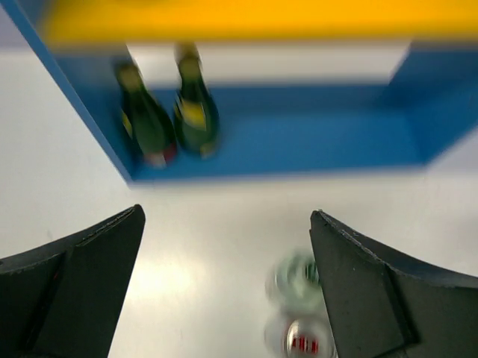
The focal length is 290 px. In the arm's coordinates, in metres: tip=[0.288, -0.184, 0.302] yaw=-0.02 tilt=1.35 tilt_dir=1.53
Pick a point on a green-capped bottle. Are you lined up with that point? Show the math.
Green-capped bottle: at (146, 122)
Where the gripper would land if lowered vertically: (217, 286)
Gap right in the picture ≈ -0.103 m
Gap up in the picture ≈ 0.187 m
Picture right, in the arm's axes = (cos(yaw), sin(yaw)) = (cos(-0.02), sin(-0.02)) = (1.000, -0.020)
Picture up, in the arm's axes = (-sin(yaw), cos(yaw)) = (0.020, 1.000)
Move = gap right × picture right + gap up × picture up = -0.103 × (1.000, -0.020) + 0.187 × (0.020, 1.000) = (-0.099, 0.189) m
Goal = tip + move = (0.288, -0.184) + (-0.099, 0.189) = (0.189, 0.005) m
Distance to move = √((-0.099)² + 0.189²) = 0.213 m
Lined up (within 0.02 m)? 0.213 ≥ 0.02, so no
